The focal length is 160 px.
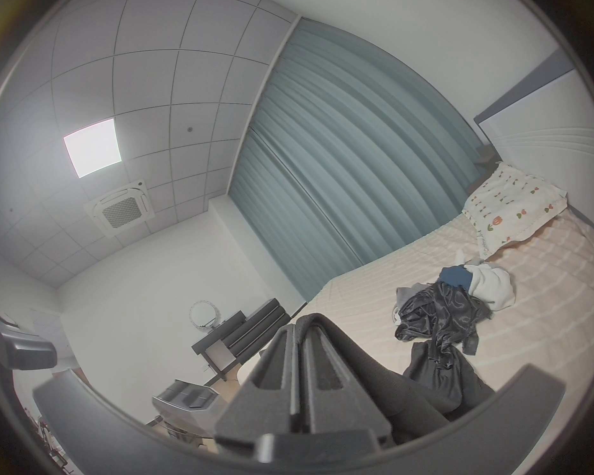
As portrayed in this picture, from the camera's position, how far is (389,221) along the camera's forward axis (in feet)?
5.119

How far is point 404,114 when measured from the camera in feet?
3.470

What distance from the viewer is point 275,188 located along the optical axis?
7.930 ft

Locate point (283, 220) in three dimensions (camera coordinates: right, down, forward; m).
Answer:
(-0.206, -0.271, 2.601)

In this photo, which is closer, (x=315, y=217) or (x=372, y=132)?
(x=372, y=132)

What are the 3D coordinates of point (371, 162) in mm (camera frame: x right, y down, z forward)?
(717, -723, 1439)

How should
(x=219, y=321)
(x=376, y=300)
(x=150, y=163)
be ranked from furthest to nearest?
(x=219, y=321)
(x=150, y=163)
(x=376, y=300)

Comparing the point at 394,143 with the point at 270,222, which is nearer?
the point at 394,143

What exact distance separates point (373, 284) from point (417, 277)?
1.193 feet

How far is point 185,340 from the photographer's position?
2.196 meters

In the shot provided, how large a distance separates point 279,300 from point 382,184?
2545 millimetres

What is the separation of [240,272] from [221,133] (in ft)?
8.209

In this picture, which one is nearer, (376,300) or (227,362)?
(376,300)

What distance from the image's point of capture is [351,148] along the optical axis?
1.499m

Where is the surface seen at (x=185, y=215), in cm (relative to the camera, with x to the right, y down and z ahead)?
(-230.6, -47.0, 300.2)

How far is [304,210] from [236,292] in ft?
6.681

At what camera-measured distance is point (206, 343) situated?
81.87 inches

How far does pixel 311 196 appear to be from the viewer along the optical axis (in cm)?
206.9

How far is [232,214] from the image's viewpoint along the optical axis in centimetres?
327.1

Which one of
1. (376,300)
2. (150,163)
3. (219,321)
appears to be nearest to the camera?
(376,300)

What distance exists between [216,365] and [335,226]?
9.906ft

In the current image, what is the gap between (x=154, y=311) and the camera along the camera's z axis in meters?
2.158

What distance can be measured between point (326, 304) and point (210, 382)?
8.611 ft
